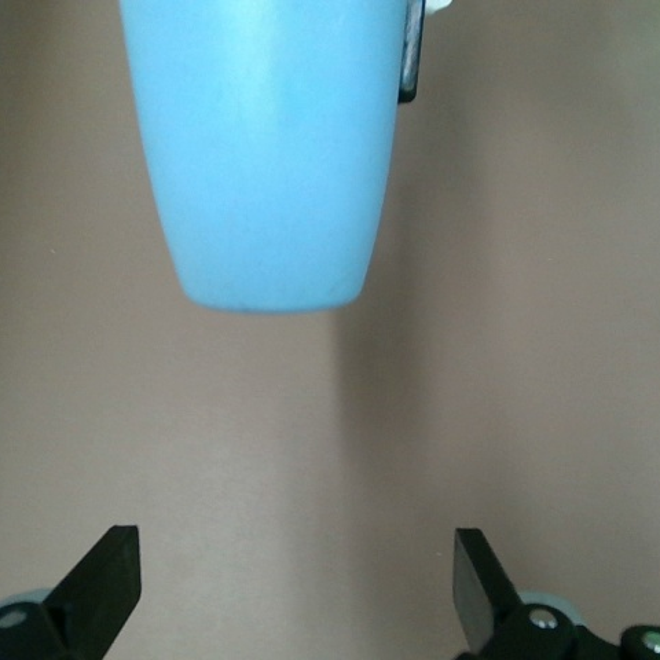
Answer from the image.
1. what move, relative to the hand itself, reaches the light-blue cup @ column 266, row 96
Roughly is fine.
Left by 0.01 meters / up by 0.13 meters / back by 0.00 meters
